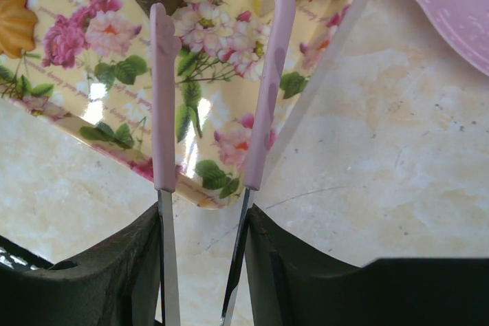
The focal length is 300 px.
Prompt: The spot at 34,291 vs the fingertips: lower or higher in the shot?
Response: In the shot, the spot at 34,291 appears lower than the fingertips.

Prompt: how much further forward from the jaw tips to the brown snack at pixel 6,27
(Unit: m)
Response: 0.117 m in the pointing direction.

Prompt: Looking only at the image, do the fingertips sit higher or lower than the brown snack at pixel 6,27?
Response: The fingertips are lower in the image.

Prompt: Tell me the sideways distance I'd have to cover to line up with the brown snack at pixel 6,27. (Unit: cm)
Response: From here, 13.4 cm left.

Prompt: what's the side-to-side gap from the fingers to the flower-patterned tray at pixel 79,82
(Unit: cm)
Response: It comes to 9.0 cm left.

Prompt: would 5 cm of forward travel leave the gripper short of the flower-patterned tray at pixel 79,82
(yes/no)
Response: Yes.

